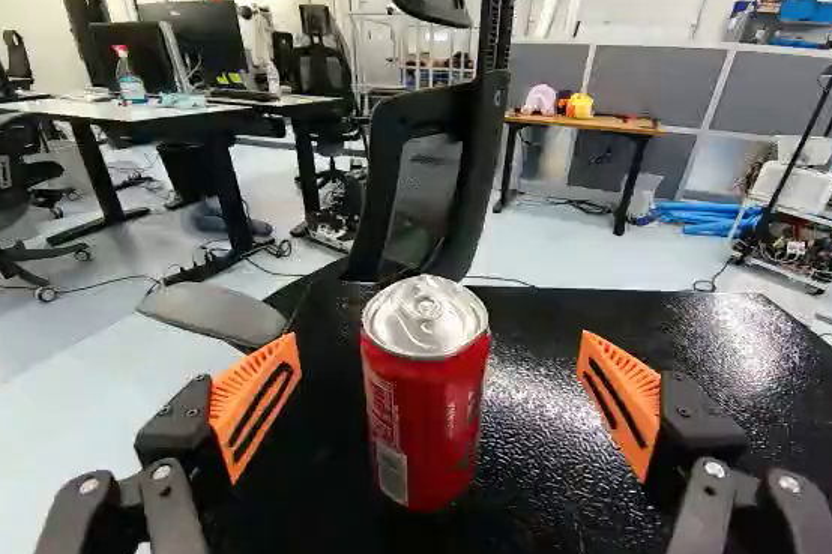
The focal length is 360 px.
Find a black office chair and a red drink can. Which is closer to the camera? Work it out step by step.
Black office chair: at (443, 176), depth ≈ 49.0 cm
Red drink can: at (424, 415), depth ≈ 14.4 cm
Depths: 14.4 < 49.0
Closer: red drink can
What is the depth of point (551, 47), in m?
2.436
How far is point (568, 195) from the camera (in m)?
3.037
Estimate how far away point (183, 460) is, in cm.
10.9
